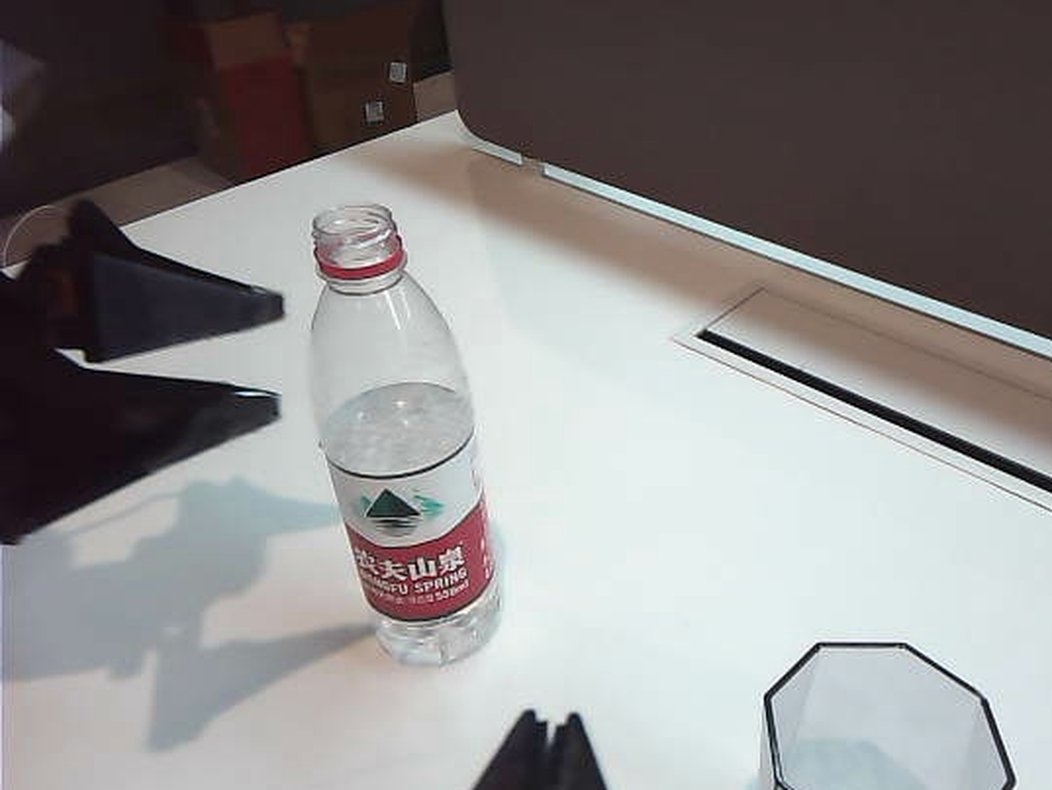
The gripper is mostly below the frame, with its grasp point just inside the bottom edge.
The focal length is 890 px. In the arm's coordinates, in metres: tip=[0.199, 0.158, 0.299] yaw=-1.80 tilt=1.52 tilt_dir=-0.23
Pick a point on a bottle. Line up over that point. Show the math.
Bottle: at (388, 393)
Going straight down, the gripper lands: below the picture
Offset right in the picture ≈ -0.088 m
Offset up in the picture ≈ 0.222 m
Picture right, in the arm's axes = (cos(yaw), sin(yaw)) = (cos(-1.80), sin(-1.80)) = (-0.227, -0.974)
Picture up, in the arm's axes = (-sin(yaw), cos(yaw)) = (0.974, -0.227)
Move = offset right * picture right + offset up * picture up = -0.088 * (-0.227, -0.974) + 0.222 * (0.974, -0.227) = (0.236, 0.035) m
Goal = tip + move = (0.199, 0.158) + (0.236, 0.035) = (0.435, 0.193) m
Distance to move = sqrt(0.236^2 + 0.035^2) = 0.239 m
Lined up before the move (within 0.02 m)? 0.239 >= 0.02, so no
